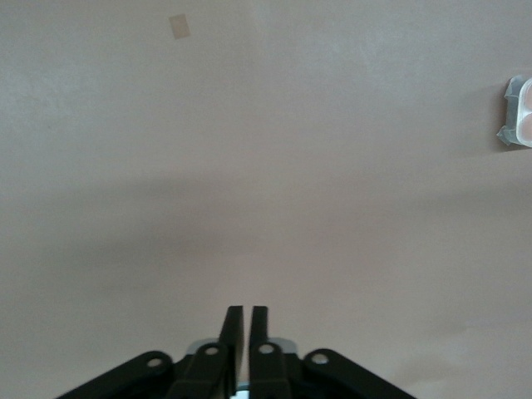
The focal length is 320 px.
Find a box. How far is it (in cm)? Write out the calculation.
Location: (509, 133)
Edge pixels: (514, 76), (514, 144)
Span in pixels = 144 − 76 = 68 px
Physical span ≈ 10.1 cm
Depth = focal length × physical span / span in pixels = 320 × 10.1 / 68 = 47.5 cm
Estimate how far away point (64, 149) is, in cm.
50.1
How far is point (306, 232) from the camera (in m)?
0.55
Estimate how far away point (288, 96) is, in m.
0.49
